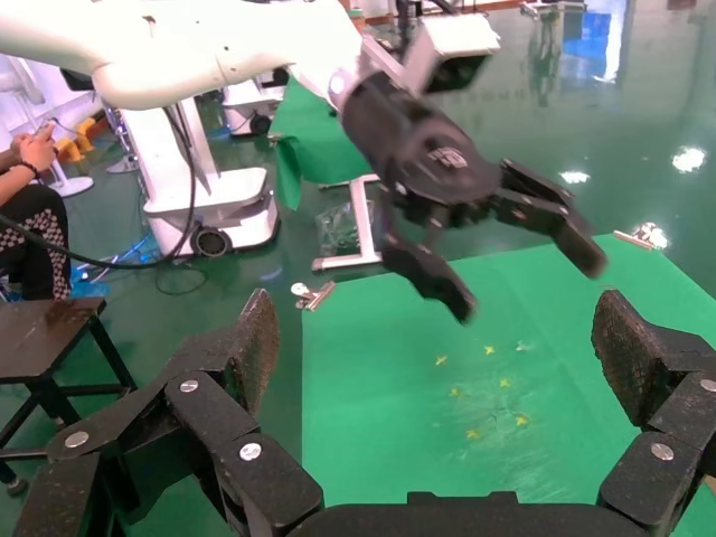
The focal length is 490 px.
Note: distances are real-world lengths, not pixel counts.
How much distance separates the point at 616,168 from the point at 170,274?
197.7cm

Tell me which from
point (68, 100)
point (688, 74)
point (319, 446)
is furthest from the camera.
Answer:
point (68, 100)

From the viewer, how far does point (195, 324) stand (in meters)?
1.761

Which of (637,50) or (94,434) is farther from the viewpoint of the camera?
(637,50)

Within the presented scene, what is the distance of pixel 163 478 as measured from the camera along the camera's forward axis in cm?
10.0

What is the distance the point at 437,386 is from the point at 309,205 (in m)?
1.972

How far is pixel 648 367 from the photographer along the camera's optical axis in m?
0.107

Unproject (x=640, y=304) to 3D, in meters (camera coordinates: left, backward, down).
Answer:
(-0.403, -0.660, 0.052)

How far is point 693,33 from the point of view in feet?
10.912

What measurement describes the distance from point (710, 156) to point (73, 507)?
2.700 meters

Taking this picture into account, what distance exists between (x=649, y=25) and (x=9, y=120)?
451.1 cm

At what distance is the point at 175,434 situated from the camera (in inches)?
3.86

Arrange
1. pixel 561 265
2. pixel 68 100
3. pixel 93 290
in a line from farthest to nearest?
pixel 68 100, pixel 93 290, pixel 561 265

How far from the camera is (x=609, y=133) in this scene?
239.7cm

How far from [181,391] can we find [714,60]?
152.37 inches

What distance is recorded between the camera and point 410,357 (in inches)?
24.99

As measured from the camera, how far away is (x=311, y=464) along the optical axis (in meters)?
0.517

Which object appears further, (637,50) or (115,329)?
(637,50)

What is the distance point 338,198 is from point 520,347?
6.458 feet

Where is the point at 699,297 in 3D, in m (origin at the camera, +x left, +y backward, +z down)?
(-0.493, -0.659, 0.041)

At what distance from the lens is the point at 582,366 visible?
23.04 inches

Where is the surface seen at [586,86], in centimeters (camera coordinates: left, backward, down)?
(-137.3, -281.5, -109.2)

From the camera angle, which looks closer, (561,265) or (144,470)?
(144,470)
